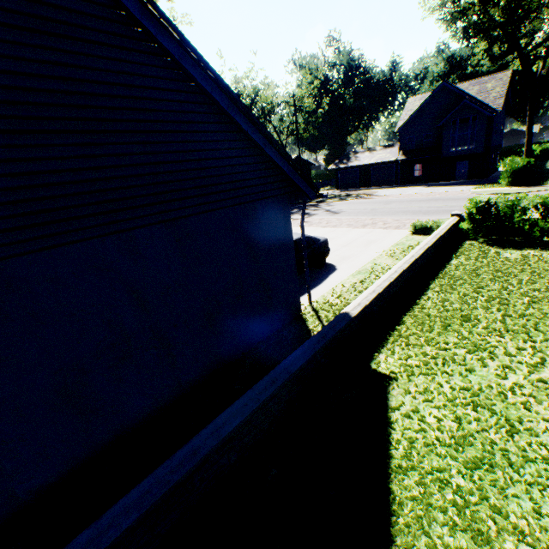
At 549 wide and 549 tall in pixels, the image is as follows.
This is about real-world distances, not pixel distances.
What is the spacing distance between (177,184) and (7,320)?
3116 millimetres

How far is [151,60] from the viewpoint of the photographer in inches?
172

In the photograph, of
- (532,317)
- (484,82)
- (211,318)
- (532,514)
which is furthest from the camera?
(484,82)

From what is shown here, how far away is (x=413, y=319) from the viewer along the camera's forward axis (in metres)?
7.09

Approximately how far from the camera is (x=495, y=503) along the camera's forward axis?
330 cm

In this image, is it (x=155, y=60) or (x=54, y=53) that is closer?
(x=54, y=53)

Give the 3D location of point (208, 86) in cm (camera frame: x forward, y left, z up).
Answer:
(470, 112, 322)

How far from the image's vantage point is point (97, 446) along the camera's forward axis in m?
4.56

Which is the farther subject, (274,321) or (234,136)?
(274,321)

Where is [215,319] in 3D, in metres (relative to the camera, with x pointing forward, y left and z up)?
(6.00, 1.28, -0.98)

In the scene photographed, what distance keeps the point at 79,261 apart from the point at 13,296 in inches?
33.4

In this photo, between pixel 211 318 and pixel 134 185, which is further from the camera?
pixel 211 318

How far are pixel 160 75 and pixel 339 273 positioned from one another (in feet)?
27.5

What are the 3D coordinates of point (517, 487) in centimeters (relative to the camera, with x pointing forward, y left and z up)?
(341, -302, -265)

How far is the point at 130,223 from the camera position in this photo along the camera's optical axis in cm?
446

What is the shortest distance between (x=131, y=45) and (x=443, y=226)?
1244 centimetres

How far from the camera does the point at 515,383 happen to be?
15.8ft

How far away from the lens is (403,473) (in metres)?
3.71

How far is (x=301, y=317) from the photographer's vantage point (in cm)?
805

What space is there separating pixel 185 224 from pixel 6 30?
3098mm

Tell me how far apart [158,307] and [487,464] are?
550 centimetres

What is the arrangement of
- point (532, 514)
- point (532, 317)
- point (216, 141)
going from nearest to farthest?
point (532, 514)
point (216, 141)
point (532, 317)

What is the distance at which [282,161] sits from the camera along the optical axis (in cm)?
626
